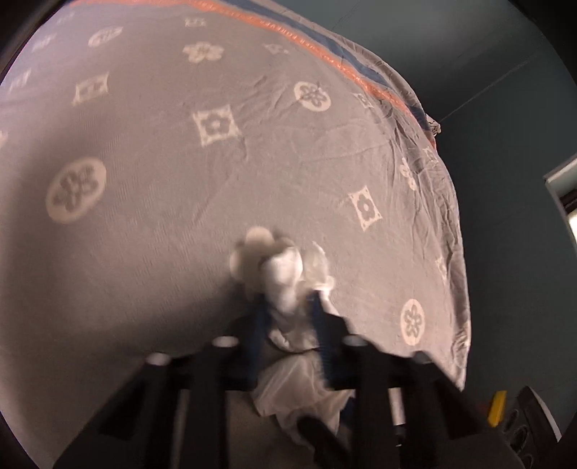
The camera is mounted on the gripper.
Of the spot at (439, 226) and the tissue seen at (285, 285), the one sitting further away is the spot at (439, 226).
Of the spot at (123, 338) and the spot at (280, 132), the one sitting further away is the spot at (280, 132).
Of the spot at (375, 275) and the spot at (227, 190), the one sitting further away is the spot at (375, 275).
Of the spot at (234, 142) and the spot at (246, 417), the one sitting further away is the spot at (234, 142).
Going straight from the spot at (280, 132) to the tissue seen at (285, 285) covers 127 mm.
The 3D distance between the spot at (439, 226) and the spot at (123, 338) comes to 363 mm.
